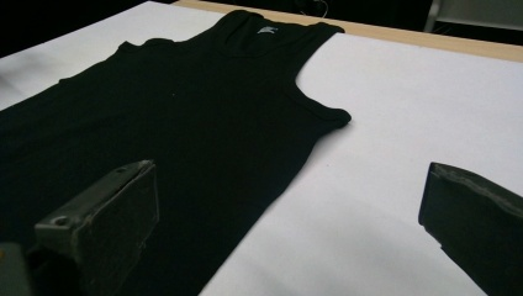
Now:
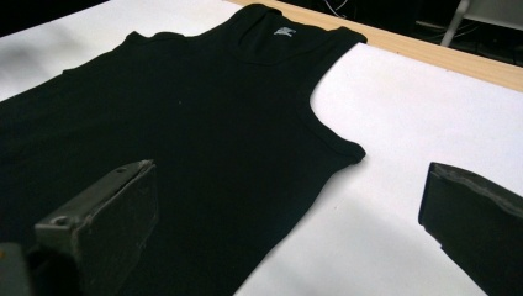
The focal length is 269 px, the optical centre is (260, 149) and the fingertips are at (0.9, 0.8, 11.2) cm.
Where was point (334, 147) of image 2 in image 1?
[321, 115]
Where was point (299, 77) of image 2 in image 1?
[283, 63]
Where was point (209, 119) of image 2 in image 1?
[202, 104]
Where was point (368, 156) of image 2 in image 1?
[353, 120]
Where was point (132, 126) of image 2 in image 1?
[129, 118]
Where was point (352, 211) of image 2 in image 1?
[342, 166]
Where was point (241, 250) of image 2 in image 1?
[242, 207]
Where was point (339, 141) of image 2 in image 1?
[326, 110]
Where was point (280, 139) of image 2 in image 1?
[270, 114]
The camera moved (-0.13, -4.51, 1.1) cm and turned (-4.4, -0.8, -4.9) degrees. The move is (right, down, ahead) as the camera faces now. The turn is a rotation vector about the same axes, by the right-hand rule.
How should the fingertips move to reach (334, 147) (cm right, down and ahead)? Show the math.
Match in image 1: (321, 115)
Lens distortion: small
With the camera's turn undone = (321, 115) rotated by (4.4, 0.8, 4.9) degrees = (329, 99)
Parallax in y = 99 - 147 = -48 px
Pixels from centre = 99 - 149 = -50 px
Depth = (focal length * move down - pixels from centre * move ahead) / parallax = (269 * (-4.51) - (-50) * 1.1) / (-48) = (-1213.19 - (-55)) / (-48) = -1158.19 / (-48) = 24.1 cm
Right of the camera = (x - centre x) * depth / focal length = (334 - 260) * 24.1 / 269 = 6.6 cm
Down from the camera = (y - centre y) * depth / focal length = (147 - 149) * 24.1 / 269 = -0.2 cm
From the fingertips = (right, down, depth) - fingertips = (6.6, -0.2, 24.1) - (0.9, 0.8, 11.2) = (5.7, -1.0, 12.9) cm
Would closing now pinch that exact spot? no
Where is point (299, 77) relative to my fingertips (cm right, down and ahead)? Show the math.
Match in image 1: (283, 63)
Lens distortion: small
With the camera's turn undone = (283, 63) rotated by (4.4, 0.8, 4.9) degrees = (296, 42)
Parallax in y = 42 - 77 = -35 px
Pixels from centre = 42 - 149 = -107 px
Depth = (focal length * move down - pixels from centre * move ahead) / parallax = (269 * (-4.51) - (-107) * 1.1) / (-35) = (-1213.19 - (-117.7)) / (-35) = -1095.49 / (-35) = 31.3 cm
Right of the camera = (x - centre x) * depth / focal length = (299 - 260) * 31.3 / 269 = 4.5 cm
Down from the camera = (y - centre y) * depth / focal length = (77 - 149) * 31.3 / 269 = -8.4 cm
From the fingertips = (right, down, depth) - fingertips = (4.5, -8.4, 31.3) - (0.9, 0.8, 11.2) = (3.6, -9.2, 20.1) cm
Would closing now pinch that exact spot? no
